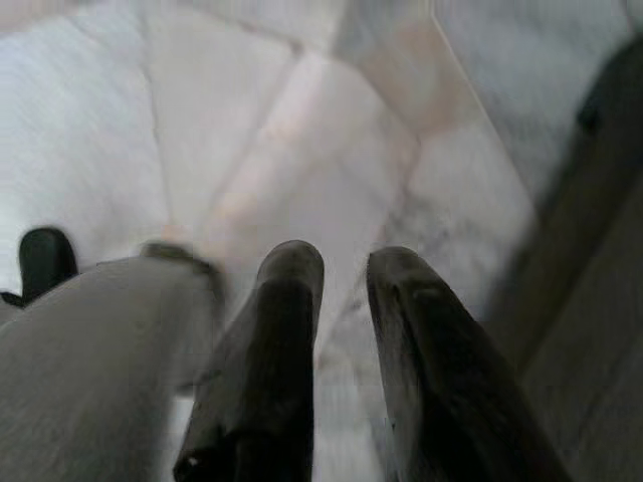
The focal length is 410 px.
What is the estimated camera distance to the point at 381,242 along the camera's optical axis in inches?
26.42

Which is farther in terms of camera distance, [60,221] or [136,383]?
[60,221]

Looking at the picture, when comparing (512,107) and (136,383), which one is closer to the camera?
(136,383)

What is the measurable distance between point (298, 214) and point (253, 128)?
14.9 centimetres

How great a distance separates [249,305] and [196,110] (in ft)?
1.912

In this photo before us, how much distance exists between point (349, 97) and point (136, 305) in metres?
0.521

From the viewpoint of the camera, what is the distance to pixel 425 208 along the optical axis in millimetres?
676

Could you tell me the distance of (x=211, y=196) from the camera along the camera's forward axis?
23.93 inches

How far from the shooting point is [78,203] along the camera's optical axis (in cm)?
58.0

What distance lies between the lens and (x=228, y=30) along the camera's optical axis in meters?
0.582

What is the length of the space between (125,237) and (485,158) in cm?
58.8

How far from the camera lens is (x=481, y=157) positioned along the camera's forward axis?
0.677 m

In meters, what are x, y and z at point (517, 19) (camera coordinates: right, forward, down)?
(0.317, 0.641, -0.343)

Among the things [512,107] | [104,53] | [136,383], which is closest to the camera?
[136,383]

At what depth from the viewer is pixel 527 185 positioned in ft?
2.279

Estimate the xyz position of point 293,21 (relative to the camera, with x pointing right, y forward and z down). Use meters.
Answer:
(-0.038, 0.597, -0.316)

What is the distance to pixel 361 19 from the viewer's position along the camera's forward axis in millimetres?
611
